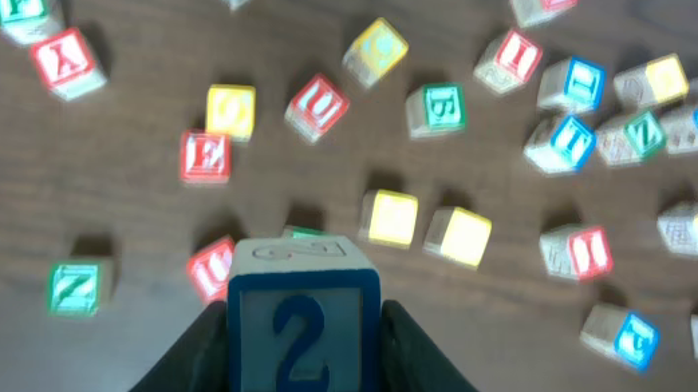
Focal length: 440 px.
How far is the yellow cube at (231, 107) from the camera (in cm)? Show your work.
Physical size ~ 3.1 cm
Endpoints: (229, 134), (233, 86)
Size in the image = sqrt((233 - 229)**2 + (134 - 86)**2) = 48 px
Depth = focal length * physical size / size in the image = 440 * 3.1 / 48 = 28.4 cm
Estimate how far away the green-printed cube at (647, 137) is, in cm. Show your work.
Physical size ~ 3.2 cm
Endpoints: (634, 117), (657, 152)
Size in the image = sqrt((657 - 634)**2 + (152 - 117)**2) = 42 px
Depth = focal length * physical size / size in the image = 440 * 3.2 / 42 = 33.5 cm
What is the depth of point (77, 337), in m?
0.283
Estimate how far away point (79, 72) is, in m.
0.269
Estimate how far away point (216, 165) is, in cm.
27.4
